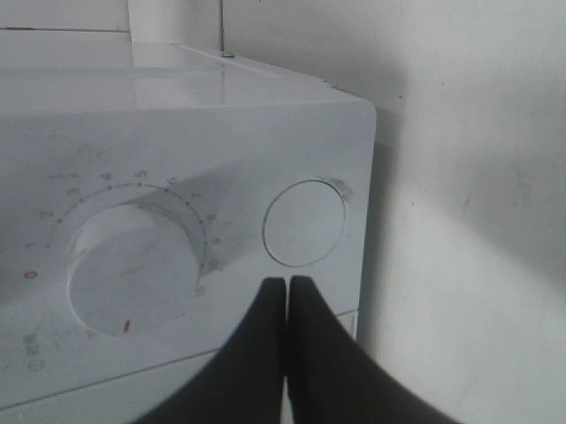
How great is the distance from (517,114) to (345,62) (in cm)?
9.9

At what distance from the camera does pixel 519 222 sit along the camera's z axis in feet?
0.44

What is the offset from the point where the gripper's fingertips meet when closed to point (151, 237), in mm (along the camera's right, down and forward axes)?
(-39, -19, 9)

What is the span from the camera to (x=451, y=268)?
162 mm

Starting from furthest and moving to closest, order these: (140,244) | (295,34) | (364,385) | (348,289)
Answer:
1. (295,34)
2. (348,289)
3. (140,244)
4. (364,385)

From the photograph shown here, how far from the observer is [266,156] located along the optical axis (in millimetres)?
153

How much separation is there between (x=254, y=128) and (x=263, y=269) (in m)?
0.06

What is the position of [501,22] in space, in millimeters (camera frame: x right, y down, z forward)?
(65, -51, 132)

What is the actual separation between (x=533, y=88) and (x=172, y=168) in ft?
0.36

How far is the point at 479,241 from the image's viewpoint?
14.8cm

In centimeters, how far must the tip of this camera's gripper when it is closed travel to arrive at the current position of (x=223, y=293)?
4.9

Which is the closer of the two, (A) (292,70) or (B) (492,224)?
(B) (492,224)

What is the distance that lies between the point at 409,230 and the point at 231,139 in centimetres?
8.5

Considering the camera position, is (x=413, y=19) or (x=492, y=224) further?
(x=413, y=19)

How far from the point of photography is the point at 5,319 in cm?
13.5

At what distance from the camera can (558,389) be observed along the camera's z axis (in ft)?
0.42

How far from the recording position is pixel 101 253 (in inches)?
4.90

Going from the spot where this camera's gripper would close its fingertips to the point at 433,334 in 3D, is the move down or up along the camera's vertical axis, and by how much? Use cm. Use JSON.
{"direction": "down", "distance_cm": 2.4}

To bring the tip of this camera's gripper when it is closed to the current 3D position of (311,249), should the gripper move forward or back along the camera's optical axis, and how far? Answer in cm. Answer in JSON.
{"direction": "forward", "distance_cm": 5.4}

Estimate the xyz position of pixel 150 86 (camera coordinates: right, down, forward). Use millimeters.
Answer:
(-52, -43, 174)

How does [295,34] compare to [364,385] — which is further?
[295,34]

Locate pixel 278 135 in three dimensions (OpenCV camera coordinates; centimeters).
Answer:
(-0.2, -2.0, 15.2)

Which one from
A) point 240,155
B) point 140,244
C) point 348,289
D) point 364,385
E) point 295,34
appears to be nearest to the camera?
point 364,385

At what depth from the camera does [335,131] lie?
0.529 feet

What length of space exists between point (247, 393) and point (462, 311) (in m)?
0.12

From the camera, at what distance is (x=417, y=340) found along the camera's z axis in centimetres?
18.4
